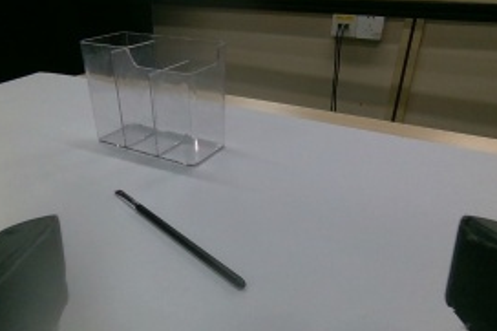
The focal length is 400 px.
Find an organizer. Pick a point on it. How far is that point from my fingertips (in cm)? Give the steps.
Where the fingertips would meet: pixel (251, 225), depth ≈ 11.2 cm
Organizer: pixel (154, 74), depth ≈ 33.3 cm
Forward = object depth - fingertip depth = 33.3 - 11.2 = 22.1 cm
Right of the fingertips ≈ -6.4 cm
Down from the fingertips ≈ -11.4 cm
Distance = √(forward² + right² + down²) = √(22.1² + (-6.4)² + (-11.4)²) = 25.7 cm
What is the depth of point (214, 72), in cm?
34.6
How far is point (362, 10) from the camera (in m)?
1.027
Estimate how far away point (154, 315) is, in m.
0.216
